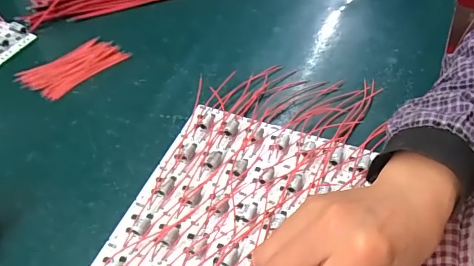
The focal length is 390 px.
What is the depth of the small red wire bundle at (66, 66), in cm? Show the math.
Opposite edges: (31, 90), (120, 49)
Real span ≈ 10.6 cm
Apparent span = √((120 − 31)² + (90 − 49)²) = 98 px
Depth = focal length × real span ÷ apparent span = 390 × 10.6 ÷ 98 = 42.2 cm
